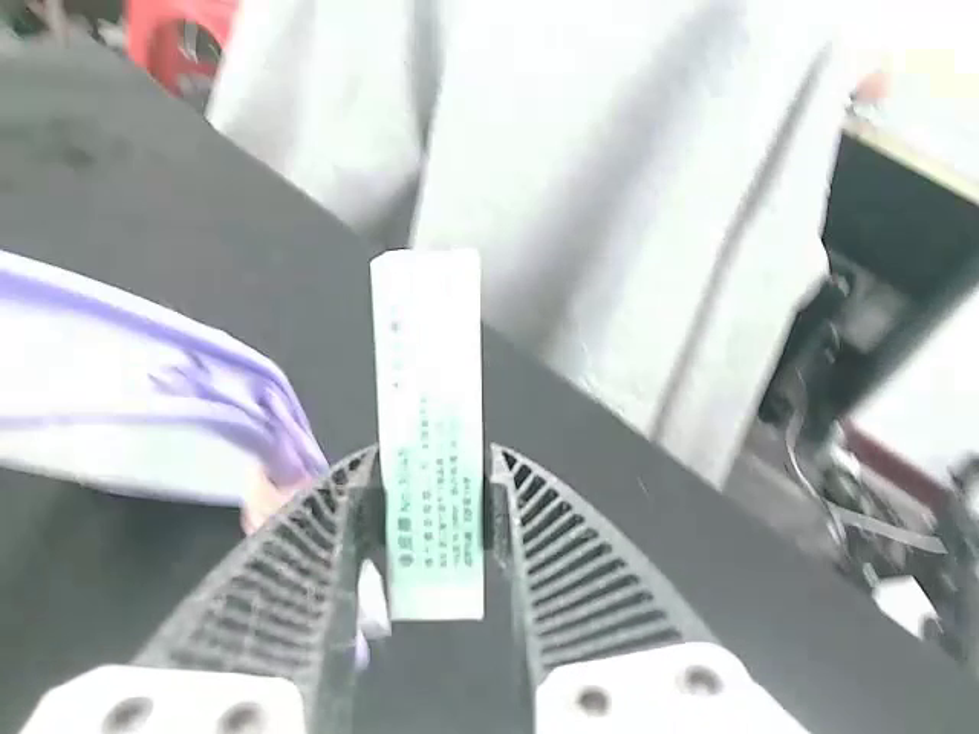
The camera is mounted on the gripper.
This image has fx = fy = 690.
The picture puts the white stick at a depth of 125mm.
A grasp on the white stick requires a jaw opening of about 19mm.
The longest side of the white stick is approximately 68mm.
